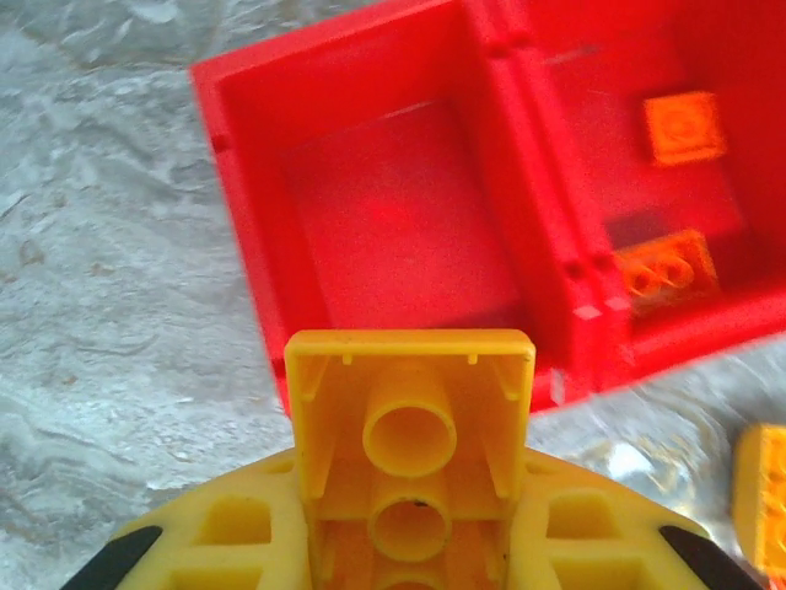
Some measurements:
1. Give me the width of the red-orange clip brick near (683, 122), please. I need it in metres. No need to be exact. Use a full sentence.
The true width of the red-orange clip brick near (683, 122) is 0.04 metres.
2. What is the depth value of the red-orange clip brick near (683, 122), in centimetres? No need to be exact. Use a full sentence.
The z-distance from the camera to the red-orange clip brick near (683, 122) is 24 centimetres.
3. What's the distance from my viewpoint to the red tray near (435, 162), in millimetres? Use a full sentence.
The red tray near (435, 162) has a depth from the camera of 255 millimetres.
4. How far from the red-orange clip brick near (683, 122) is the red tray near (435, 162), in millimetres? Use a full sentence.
Measured point to point, the red tray near (435, 162) and the red-orange clip brick near (683, 122) are 127 millimetres apart.
